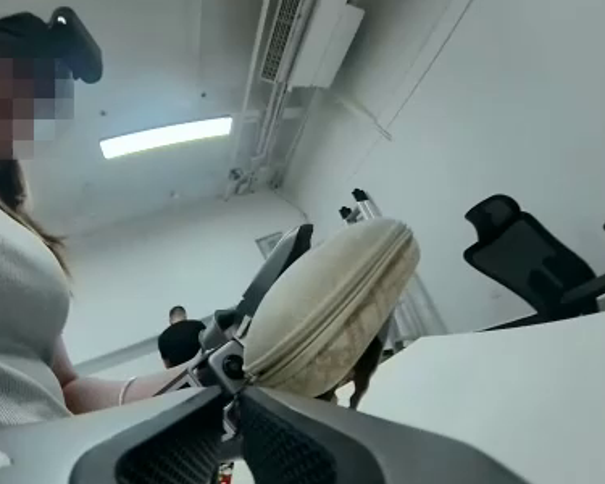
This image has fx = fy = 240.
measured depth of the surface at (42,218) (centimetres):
177
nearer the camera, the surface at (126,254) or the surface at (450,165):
surface at (450,165)
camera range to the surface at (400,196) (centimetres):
232
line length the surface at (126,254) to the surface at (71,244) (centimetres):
77
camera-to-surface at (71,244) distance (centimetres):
213
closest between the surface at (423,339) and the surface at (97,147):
surface at (423,339)
